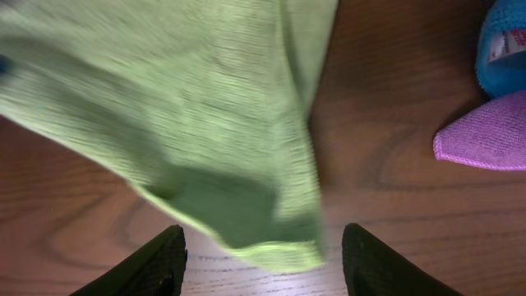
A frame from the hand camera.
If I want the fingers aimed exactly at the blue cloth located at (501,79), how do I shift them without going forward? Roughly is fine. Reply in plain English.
In the plane perpendicular to the gripper's axis, the tool must move to align with the blue cloth located at (501,79) by 0.17 m right and 0.04 m up.
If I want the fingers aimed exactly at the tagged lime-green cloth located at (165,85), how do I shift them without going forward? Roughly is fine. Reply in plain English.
In the plane perpendicular to the gripper's axis, the tool must move to align with the tagged lime-green cloth located at (165,85) by 0.08 m left and 0.02 m up.
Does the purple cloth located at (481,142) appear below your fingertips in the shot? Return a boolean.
False.
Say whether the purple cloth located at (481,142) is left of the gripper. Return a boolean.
false
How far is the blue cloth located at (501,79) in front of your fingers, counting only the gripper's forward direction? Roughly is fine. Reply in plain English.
The axial distance from the jaws to the blue cloth located at (501,79) is 0.12 m.
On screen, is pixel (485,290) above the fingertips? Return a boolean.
False.
